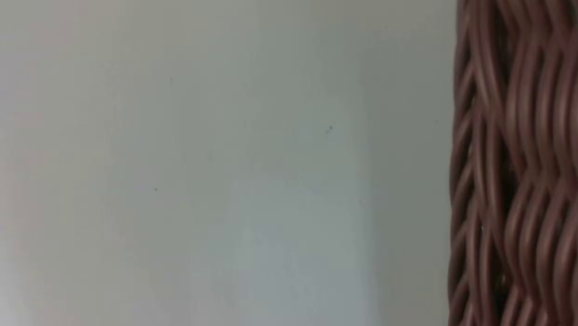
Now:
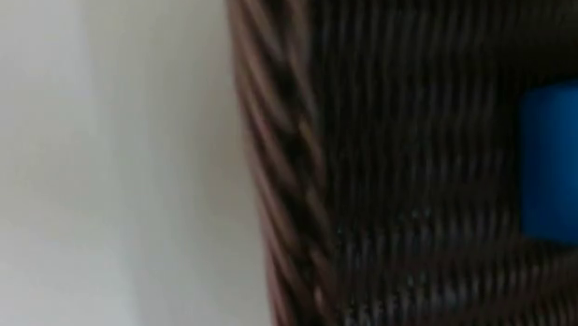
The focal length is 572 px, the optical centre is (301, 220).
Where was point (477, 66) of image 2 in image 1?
out of view
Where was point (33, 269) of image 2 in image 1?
out of view
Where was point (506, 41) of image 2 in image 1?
out of view
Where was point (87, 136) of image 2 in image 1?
out of view
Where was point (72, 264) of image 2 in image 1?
out of view
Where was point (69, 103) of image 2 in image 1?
out of view
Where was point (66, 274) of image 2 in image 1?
out of view
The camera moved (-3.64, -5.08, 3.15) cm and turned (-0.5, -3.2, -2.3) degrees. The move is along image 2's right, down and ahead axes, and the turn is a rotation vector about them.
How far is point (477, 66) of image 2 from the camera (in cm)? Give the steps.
In image 1: out of view, so can't triangulate
Depth by eye ≈ 19.3 cm
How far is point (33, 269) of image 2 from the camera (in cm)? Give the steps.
In image 1: out of view, so can't triangulate
Depth by eye ≈ 16.2 cm
